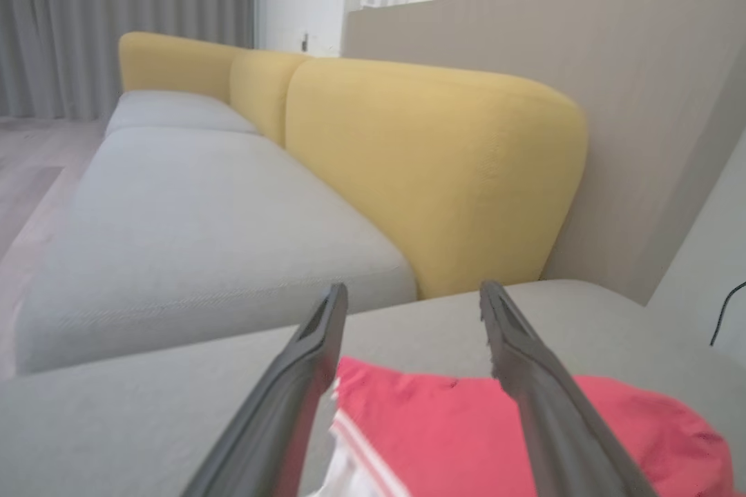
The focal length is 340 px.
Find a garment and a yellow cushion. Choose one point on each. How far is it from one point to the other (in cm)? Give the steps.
Garment: pixel (427, 432), depth ≈ 24.8 cm
Yellow cushion: pixel (445, 147), depth ≈ 59.9 cm
Gap across the image ≈ 33.5 cm
Depth gap = 59.9 - 24.8 = 35.1 cm
Straight-line distance = sqrt(gap across the image^2 + depth gap^2) = sqrt(33.5^2 + 35.1^2) = 48.5 cm
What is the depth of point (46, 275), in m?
0.403
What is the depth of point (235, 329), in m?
0.451
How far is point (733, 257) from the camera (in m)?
0.698
